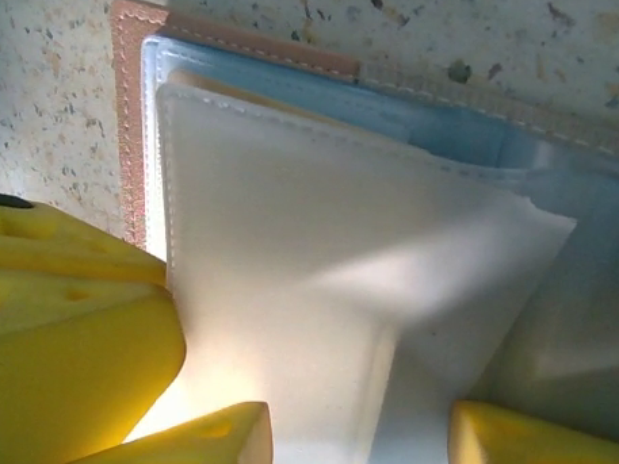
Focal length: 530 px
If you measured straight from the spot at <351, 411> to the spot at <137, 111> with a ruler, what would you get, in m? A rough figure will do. A straight line from the spot at <351, 411> to the spot at <137, 111> would be 0.08 m long.
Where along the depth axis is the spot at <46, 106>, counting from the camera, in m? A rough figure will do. The depth of the spot at <46, 106> is 0.15 m.
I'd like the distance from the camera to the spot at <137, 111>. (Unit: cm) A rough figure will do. The camera sees the spot at <137, 111> at a depth of 13 cm.
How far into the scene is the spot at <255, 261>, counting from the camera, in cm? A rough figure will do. From where the picture was taken, the spot at <255, 261> is about 10 cm away.
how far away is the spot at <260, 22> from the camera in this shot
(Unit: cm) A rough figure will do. The z-distance from the camera to the spot at <260, 22> is 10 cm.
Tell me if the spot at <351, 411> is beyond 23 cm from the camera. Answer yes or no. No.
